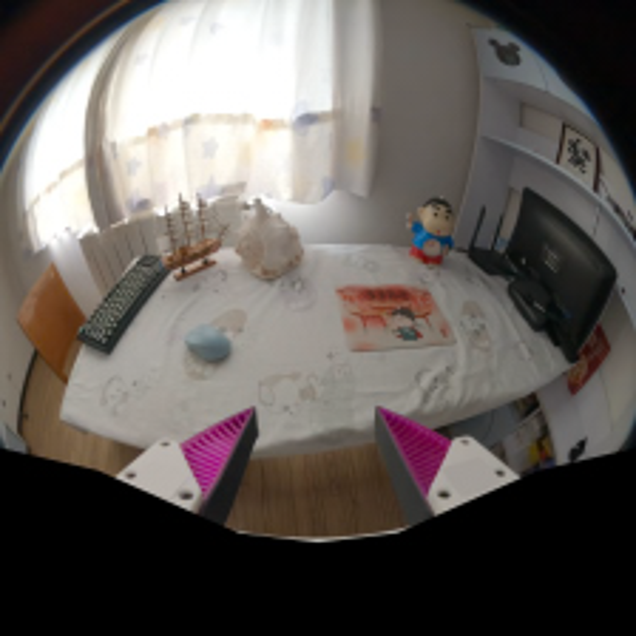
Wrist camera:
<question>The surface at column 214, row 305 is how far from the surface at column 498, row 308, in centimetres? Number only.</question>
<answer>80.0</answer>
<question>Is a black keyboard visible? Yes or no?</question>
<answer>yes</answer>
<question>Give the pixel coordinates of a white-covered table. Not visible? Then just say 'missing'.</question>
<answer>column 299, row 370</answer>
